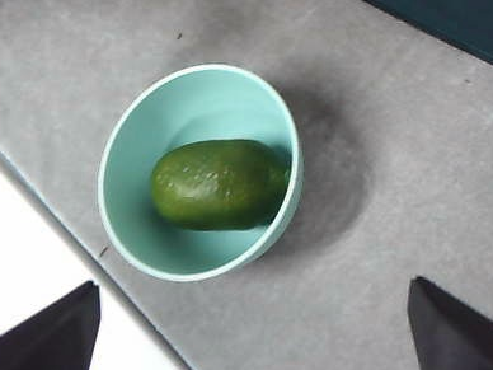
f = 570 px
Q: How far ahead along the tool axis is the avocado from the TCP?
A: 17.3 cm
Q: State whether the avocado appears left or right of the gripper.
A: left
